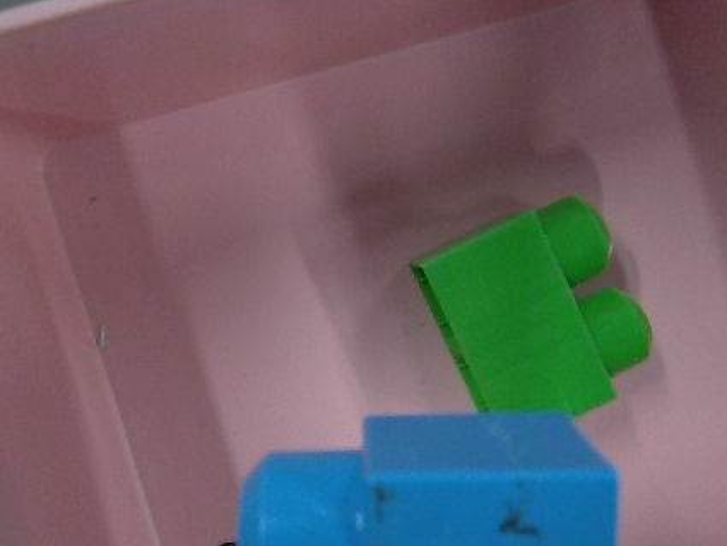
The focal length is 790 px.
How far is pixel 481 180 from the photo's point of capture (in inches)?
10.78

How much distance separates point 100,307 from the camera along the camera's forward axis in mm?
266

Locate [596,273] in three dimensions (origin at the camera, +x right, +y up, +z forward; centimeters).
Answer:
(7.5, 0.0, 25.5)

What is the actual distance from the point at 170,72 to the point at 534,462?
151 mm

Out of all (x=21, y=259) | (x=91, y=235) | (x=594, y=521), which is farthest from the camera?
(x=91, y=235)

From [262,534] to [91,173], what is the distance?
0.559 ft

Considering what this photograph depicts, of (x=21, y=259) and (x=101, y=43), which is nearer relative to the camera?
(x=101, y=43)

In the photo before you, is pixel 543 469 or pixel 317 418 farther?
pixel 317 418

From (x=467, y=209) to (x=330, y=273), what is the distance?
0.05 meters

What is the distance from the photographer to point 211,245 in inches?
10.55

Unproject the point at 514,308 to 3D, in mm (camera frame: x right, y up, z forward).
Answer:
(46, -11, 241)

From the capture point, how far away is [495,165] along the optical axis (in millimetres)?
274

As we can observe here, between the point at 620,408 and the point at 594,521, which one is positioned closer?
the point at 594,521

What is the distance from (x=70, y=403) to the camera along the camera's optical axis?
235mm

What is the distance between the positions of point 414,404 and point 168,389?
0.09 metres

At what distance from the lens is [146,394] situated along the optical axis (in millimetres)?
268

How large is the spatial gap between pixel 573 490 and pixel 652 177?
0.604 feet

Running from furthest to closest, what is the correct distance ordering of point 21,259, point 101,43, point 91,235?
point 91,235, point 21,259, point 101,43

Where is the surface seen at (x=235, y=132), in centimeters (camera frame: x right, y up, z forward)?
(-4.3, 4.7, 26.7)

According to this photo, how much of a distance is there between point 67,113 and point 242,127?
0.06 m

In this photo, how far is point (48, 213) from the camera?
10.28 inches

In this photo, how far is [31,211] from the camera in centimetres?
24.8

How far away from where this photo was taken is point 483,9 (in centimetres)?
25.0
